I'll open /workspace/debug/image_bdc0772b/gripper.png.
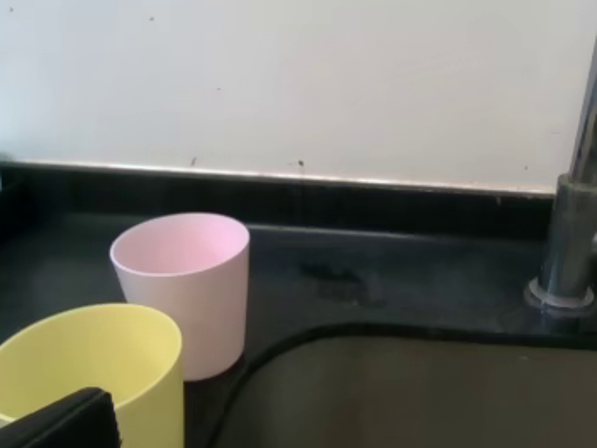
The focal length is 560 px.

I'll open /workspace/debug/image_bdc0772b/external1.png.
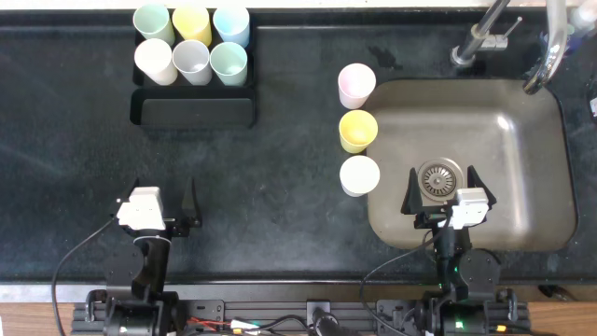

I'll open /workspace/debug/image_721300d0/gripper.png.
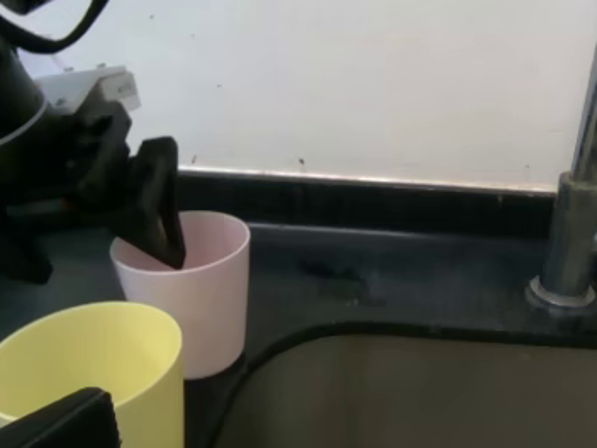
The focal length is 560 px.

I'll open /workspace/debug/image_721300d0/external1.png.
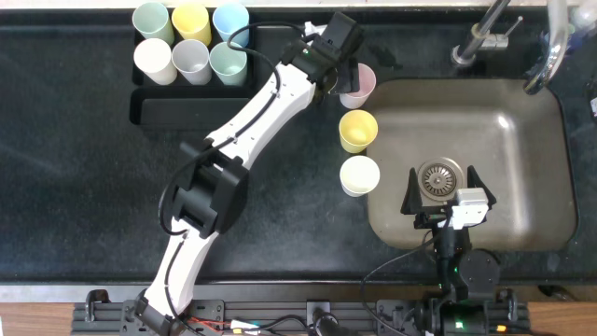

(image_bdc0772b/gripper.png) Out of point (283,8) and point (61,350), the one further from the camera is point (283,8).
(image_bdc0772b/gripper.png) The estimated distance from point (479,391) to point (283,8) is 13 inches.
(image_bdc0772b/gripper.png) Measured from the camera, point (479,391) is 15 inches away.
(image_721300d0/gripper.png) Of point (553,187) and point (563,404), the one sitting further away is point (553,187).
